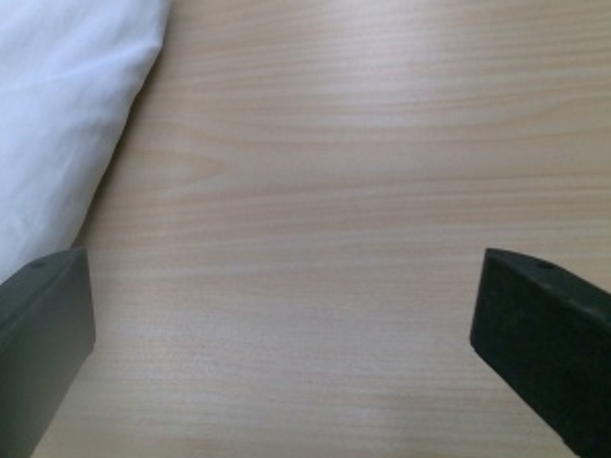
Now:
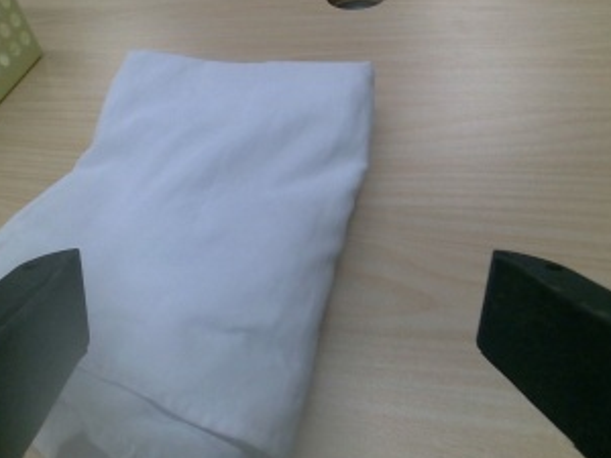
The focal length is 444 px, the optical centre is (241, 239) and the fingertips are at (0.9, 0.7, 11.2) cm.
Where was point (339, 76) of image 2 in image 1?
out of view
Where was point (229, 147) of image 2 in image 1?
[4, 38]
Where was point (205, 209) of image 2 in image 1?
out of view
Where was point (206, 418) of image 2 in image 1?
out of view
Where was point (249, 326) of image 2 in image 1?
out of view
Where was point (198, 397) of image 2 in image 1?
out of view
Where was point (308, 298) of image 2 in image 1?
[62, 163]
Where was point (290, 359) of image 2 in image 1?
[31, 221]
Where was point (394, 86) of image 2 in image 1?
out of view
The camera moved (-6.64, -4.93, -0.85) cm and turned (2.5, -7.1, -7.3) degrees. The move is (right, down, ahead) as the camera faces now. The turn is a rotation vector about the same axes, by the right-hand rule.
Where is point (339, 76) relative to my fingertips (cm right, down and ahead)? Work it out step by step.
Match in image 1: out of view, so can't triangulate
Estimated depth ≈ 24.9 cm
Right of the camera = (x − centre x) × depth ÷ focal length = (339 − 241) × 24.9 ÷ 444 = 5.5 cm
Down from the camera = (y − centre y) × depth ÷ focal length = (76 − 239) × 24.9 ÷ 444 = -9.1 cm
From the fingertips = (right, down, depth) − fingertips = (5.5, -9.1, 24.9) − (0.9, 0.7, 11.2) = (4.6, -9.8, 13.7) cm
If I closed now, would that point be between the fingertips? no
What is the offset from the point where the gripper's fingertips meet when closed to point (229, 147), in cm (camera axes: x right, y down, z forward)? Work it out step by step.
Match in image 1: (4, 38)
Lens distortion: small
Corrected for the turn = (4, 38) rotated by (-2.5, 7.1, 7.3) degrees = (98, 48)
Disparity in x = 98 − 229 = -131 px
Pixels from centre = 98 − 241 = -143 px
Depth = (focal length × move right − pixels from centre × move ahead) ÷ disparity = (444 × (-6.64) − (-143) × (-0.85)) ÷ (-131) = (-2948.16 − 121.55) ÷ (-131) = -3069.71 ÷ (-131) = 23.4 cm
Right of the camera = (x − centre x) × depth ÷ focal length = (229 − 241) × 23.4 ÷ 444 = -0.6 cm
Down from the camera = (y − centre y) × depth ÷ focal length = (147 − 239) × 23.4 ÷ 444 = -4.8 cm
From the fingertips = (right, down, depth) − fingertips = (-0.6, -4.8, 23.4) − (0.9, 0.7, 11.2) = (-1.5, -5.5, 12.2) cm
If I closed now, would that point be between the fingertips? no
